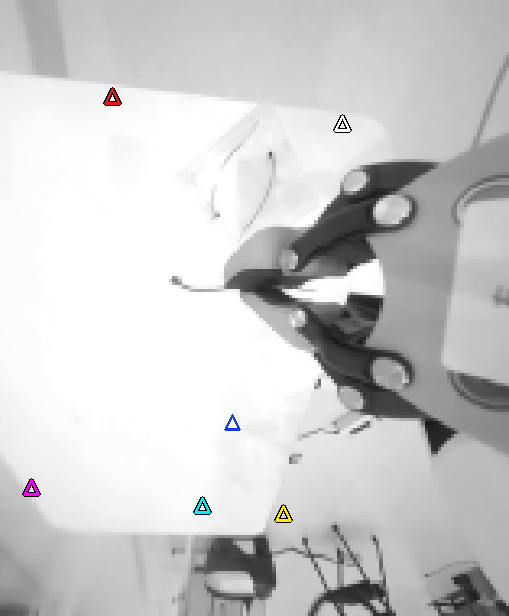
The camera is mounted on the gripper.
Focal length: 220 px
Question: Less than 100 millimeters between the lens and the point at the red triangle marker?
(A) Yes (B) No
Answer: (B) No

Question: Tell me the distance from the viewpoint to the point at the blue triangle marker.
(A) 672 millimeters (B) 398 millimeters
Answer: (B) 398 millimeters

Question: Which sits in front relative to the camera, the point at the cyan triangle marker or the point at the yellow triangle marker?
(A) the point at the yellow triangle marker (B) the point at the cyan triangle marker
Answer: (B) the point at the cyan triangle marker

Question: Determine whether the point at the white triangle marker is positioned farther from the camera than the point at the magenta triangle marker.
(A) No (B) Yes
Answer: (A) No

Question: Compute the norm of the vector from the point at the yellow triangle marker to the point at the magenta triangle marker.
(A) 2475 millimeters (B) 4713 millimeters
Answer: (A) 2475 millimeters

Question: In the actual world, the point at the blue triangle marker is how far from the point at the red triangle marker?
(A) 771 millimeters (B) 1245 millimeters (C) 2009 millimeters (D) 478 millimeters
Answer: (D) 478 millimeters

